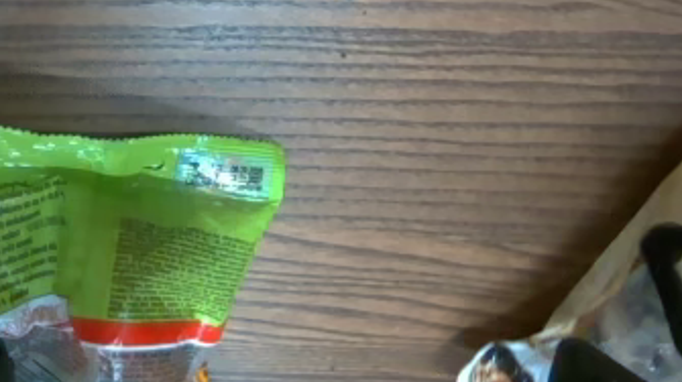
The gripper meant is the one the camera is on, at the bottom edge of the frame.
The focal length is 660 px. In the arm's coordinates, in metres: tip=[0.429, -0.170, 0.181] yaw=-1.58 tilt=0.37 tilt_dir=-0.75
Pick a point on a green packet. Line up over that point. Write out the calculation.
Green packet: at (94, 232)
Spot straight below the gripper: (155, 147)
Error right in the image ≈ -0.025 m
Error up in the image ≈ -0.027 m
Image right, in the arm's axes = (cos(yaw), sin(yaw)) = (cos(-1.58), sin(-1.58)) = (-0.009, -1.000)
Image up, in the arm's axes = (-sin(yaw), cos(yaw)) = (1.000, -0.009)
Move = error right × image right + error up × image up = -0.025 × (-0.009, -1.000) + (-0.027) × (1.000, -0.009) = (-0.027, 0.025) m
Goal = tip + move = (0.429, -0.170) + (-0.027, 0.025) = (0.402, -0.145) m
Length of the move = √((-0.027)² + 0.025²) = 0.037 m
Lined up already (within 0.02 m)? 0.037 ≥ 0.02, so no
